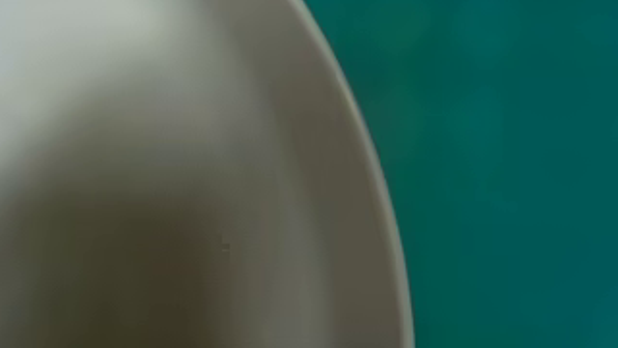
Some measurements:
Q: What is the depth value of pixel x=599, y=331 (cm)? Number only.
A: 11.2
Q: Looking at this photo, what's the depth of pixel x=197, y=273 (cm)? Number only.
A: 9.9
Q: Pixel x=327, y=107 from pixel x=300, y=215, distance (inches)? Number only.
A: 0.7
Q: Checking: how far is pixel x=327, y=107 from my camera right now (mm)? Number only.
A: 98
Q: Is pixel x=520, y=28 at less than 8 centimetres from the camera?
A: No.
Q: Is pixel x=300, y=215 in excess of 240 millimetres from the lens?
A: No.
